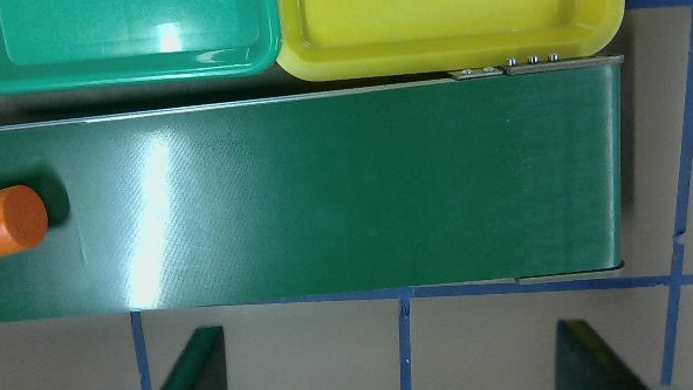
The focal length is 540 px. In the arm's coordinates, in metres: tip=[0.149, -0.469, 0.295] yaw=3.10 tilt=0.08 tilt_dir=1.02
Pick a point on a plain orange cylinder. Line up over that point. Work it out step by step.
Plain orange cylinder: pixel (9, 216)
Where the gripper would land: (376, 168)
Offset right in the picture ≈ -0.254 m
Offset up in the picture ≈ -0.025 m
Picture right, in the arm's axes = (cos(yaw), sin(yaw)) = (cos(3.10), sin(3.10)) = (-0.999, 0.042)
Picture up, in the arm's axes = (-sin(yaw), cos(yaw)) = (-0.042, -0.999)
Move = offset right × picture right + offset up × picture up = -0.254 × (-0.999, 0.042) + (-0.025) × (-0.042, -0.999) = (0.255, 0.014) m
Goal = tip + move = (0.149, -0.469) + (0.255, 0.014) = (0.404, -0.455) m
Distance to move = √(0.255² + 0.014²) = 0.255 m
Lined up before the move (within 0.02 m)? 0.255 ≥ 0.02, so no
